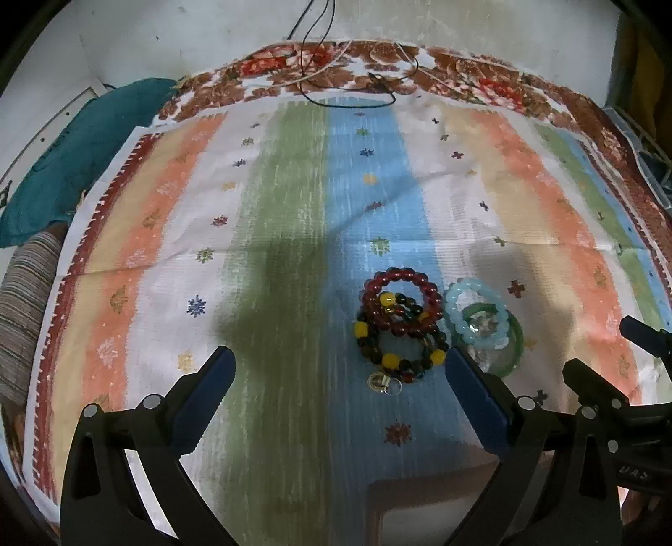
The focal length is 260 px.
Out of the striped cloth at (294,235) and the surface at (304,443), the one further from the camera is the striped cloth at (294,235).
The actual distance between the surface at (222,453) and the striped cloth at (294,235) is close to 22.3 centimetres.
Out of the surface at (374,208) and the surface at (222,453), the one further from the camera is the surface at (374,208).
